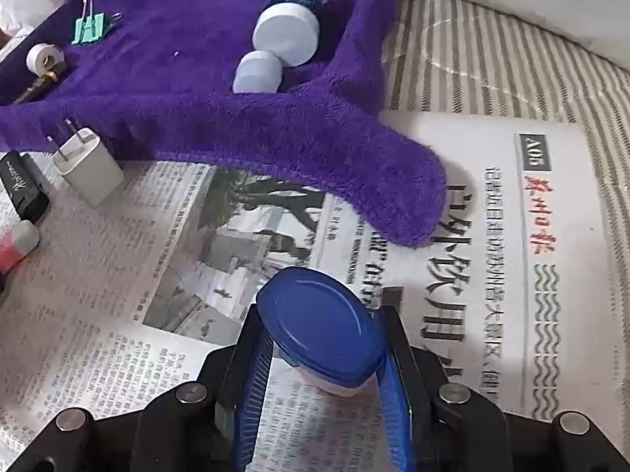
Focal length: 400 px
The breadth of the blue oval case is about 2.4 centimeters.
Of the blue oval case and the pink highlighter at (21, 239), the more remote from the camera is the pink highlighter.
